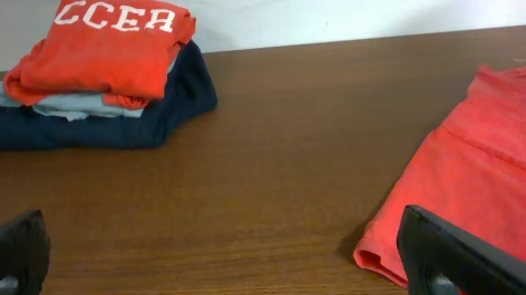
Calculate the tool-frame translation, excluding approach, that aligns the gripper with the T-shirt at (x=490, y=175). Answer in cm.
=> 24cm right, 13cm down
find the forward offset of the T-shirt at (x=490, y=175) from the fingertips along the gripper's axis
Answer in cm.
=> about 19cm
